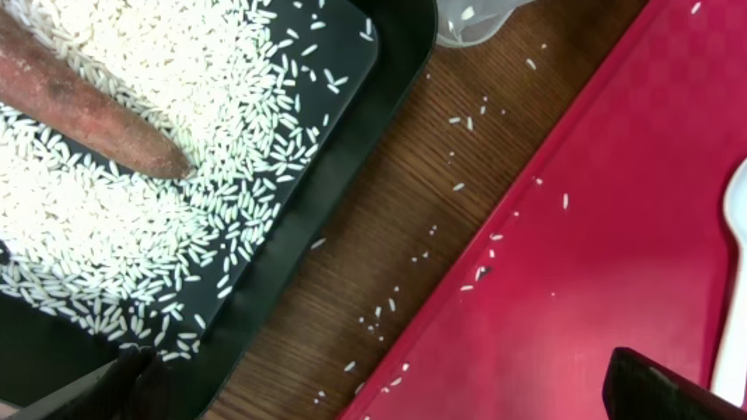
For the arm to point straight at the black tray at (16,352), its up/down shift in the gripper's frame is 3.9 cm down.
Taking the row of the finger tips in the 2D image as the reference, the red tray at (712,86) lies above it.
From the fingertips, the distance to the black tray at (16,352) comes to 14.1 cm.
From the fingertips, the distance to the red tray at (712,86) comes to 24.8 cm.
